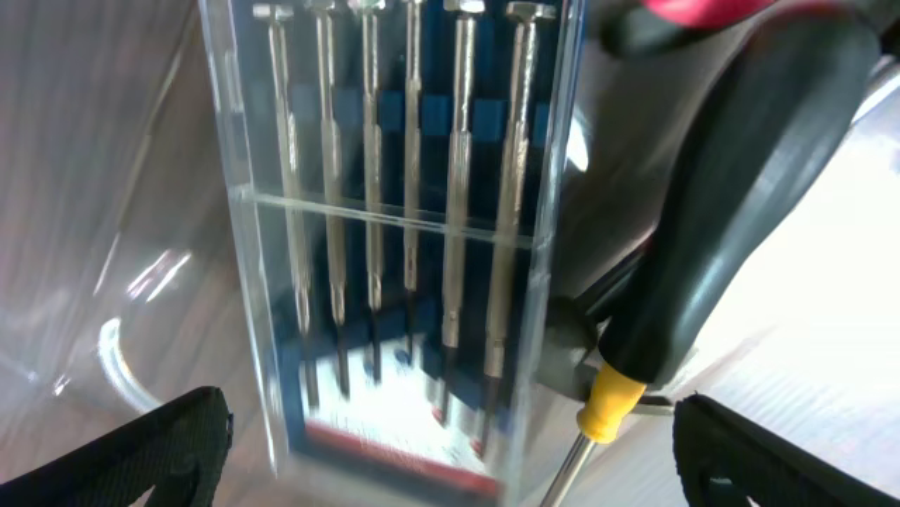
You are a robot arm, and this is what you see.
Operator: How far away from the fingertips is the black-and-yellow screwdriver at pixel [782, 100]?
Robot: ~0.09 meters.
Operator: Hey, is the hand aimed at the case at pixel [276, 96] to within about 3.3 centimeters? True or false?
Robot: False.
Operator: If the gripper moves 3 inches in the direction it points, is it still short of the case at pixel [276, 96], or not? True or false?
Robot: False.
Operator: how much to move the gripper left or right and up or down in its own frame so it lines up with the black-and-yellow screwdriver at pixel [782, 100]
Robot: Right: 0.06 meters, up: 0.06 meters.
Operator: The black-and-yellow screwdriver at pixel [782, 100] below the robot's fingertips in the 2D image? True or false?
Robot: False.
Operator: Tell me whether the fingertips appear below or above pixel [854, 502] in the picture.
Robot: Above.
